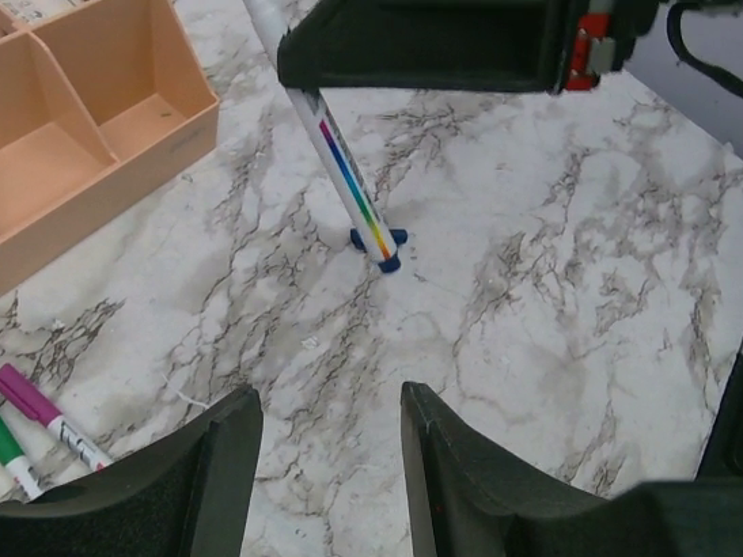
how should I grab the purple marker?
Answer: Gently pinch across its barrel
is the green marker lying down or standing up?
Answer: It's lying down on the marbled surface.
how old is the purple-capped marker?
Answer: Can't tell the marker's age from a photo.
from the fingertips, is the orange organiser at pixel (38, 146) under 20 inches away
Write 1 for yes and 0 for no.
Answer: 1
